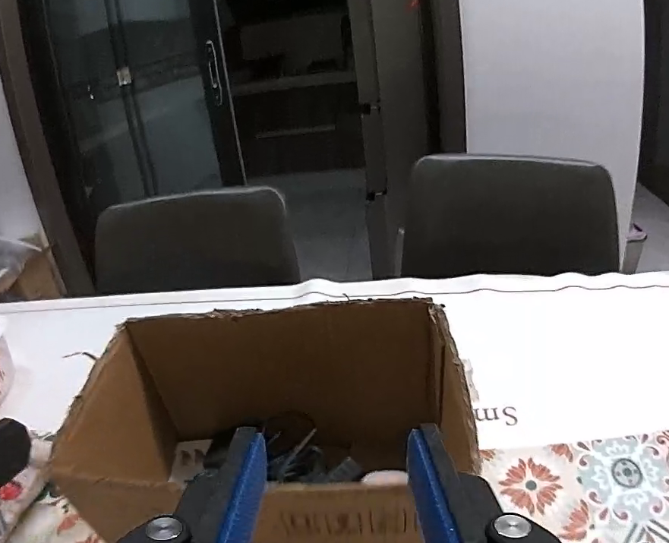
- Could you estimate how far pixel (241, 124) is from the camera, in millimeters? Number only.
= 3255
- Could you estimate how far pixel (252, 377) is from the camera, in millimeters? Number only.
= 346
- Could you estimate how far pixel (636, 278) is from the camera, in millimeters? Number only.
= 568
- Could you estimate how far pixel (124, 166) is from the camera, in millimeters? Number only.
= 1583
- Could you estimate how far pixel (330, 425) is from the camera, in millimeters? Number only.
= 367
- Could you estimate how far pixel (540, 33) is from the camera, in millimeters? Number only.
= 1129
